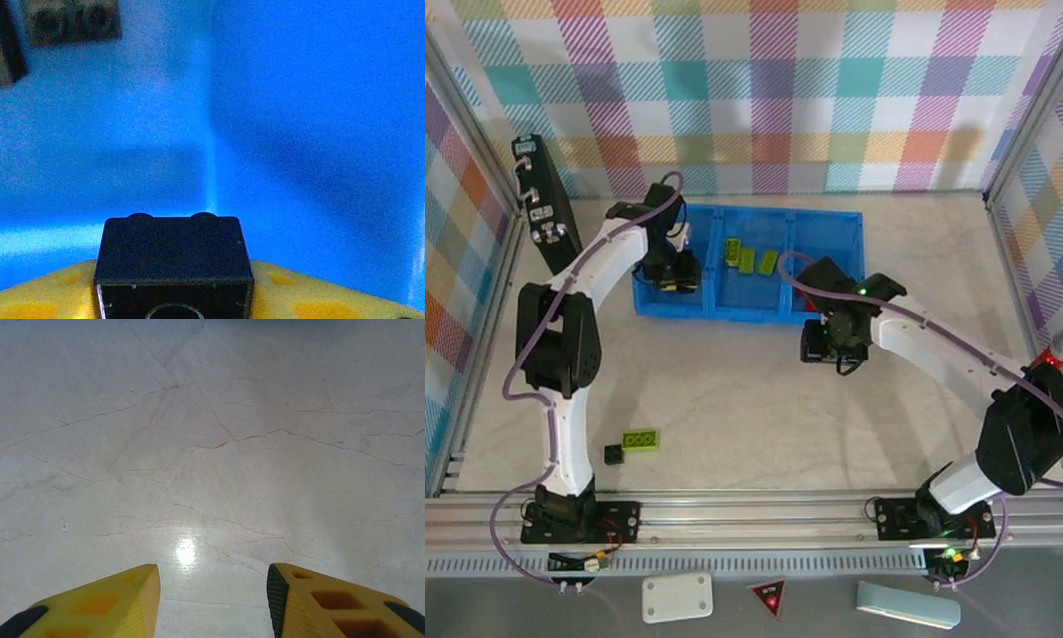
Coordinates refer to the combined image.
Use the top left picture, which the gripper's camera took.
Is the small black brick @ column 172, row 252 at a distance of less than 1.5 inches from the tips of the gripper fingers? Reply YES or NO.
YES
